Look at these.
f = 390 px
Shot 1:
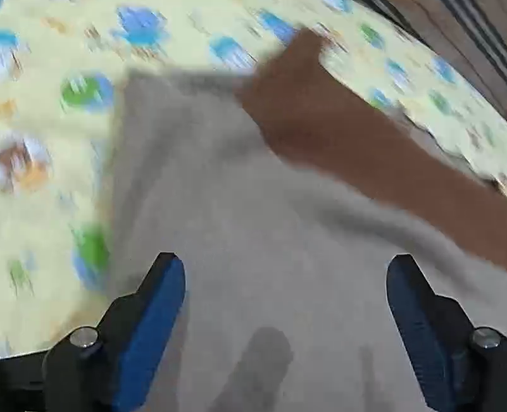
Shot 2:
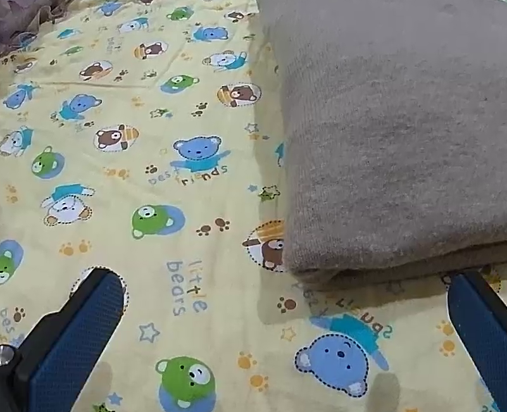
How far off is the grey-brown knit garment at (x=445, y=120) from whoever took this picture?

Approximately 15.9 centimeters

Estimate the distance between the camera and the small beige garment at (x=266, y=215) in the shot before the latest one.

Approximately 18.4 centimeters

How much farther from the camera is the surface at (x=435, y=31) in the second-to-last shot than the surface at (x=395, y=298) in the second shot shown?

18.8 centimeters

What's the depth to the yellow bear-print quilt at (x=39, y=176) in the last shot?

Approximately 21.9 centimeters

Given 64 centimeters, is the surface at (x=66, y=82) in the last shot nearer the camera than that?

Yes

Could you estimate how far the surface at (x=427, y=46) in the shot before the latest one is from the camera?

Approximately 36.0 centimeters

